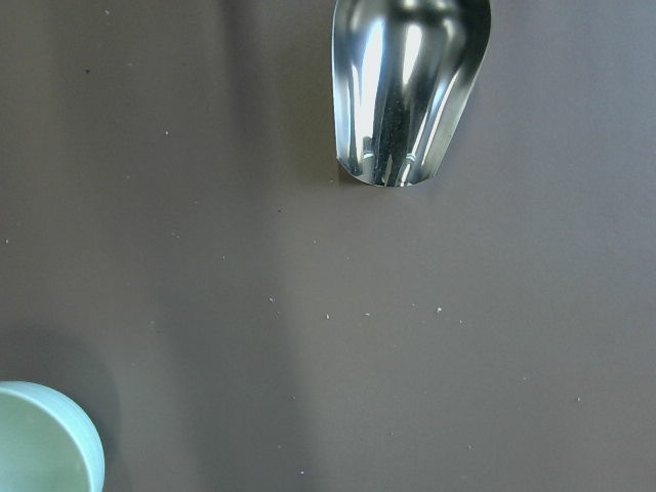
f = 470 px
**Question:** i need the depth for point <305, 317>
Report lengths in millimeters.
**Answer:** 348 millimeters

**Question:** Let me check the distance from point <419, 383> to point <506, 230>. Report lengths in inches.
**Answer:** 5.1 inches

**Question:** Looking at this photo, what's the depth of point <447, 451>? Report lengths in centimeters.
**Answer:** 35.4 centimeters

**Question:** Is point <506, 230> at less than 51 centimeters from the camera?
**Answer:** Yes

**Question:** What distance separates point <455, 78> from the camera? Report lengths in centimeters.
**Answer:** 30.3 centimeters

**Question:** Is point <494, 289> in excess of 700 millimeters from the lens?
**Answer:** No

